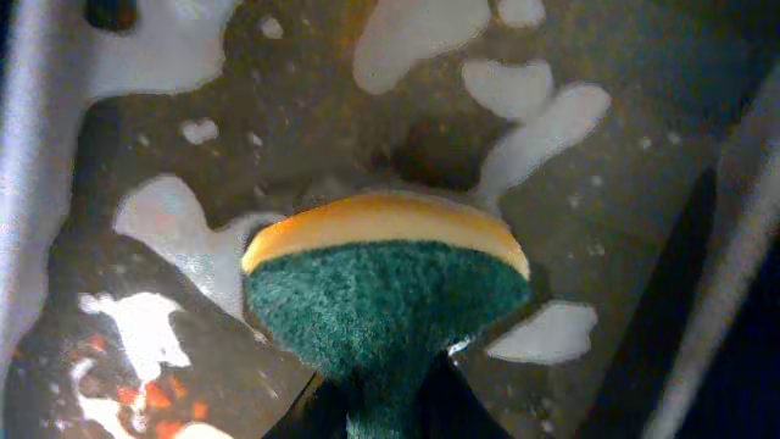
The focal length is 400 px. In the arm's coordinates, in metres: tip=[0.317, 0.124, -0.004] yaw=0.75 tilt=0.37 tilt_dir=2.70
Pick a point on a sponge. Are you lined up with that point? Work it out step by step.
Sponge: at (385, 276)
Where the gripper would land: (388, 360)
Offset right in the picture ≈ 0.002 m
Offset up in the picture ≈ 0.026 m
Picture right, in the arm's axes = (cos(yaw), sin(yaw)) = (cos(0.75), sin(0.75)) = (0.732, 0.682)
Picture up, in the arm's axes = (-sin(yaw), cos(yaw)) = (-0.682, 0.732)
Move = offset right × picture right + offset up × picture up = 0.002 × (0.732, 0.682) + 0.026 × (-0.682, 0.732) = (-0.016, 0.020) m
Target = tip + move = (0.317, 0.124) + (-0.016, 0.020) = (0.301, 0.144) m
Length of the move = √((-0.016)² + 0.020²) = 0.026 m
Lined up (within 0.02 m)? 0.026 ≥ 0.02, so no
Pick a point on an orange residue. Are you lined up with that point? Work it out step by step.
Orange residue: at (199, 407)
Where the gripper would land: (388, 360)
Offset right in the picture ≈ -0.052 m
Offset up in the picture ≈ -0.019 m
Picture right, in the arm's axes = (cos(yaw), sin(yaw)) = (cos(0.75), sin(0.75)) = (0.732, 0.682)
Picture up, in the arm's axes = (-sin(yaw), cos(yaw)) = (-0.682, 0.732)
Move = offset right × picture right + offset up × picture up = -0.052 × (0.732, 0.682) + (-0.019) × (-0.682, 0.732) = (-0.025, -0.049) m
Target = tip + move = (0.317, 0.124) + (-0.025, -0.049) = (0.292, 0.075) m
Length of the move = √((-0.025)² + (-0.049)²) = 0.055 m
Lined up (within 0.02 m)? 0.055 ≥ 0.02, so no
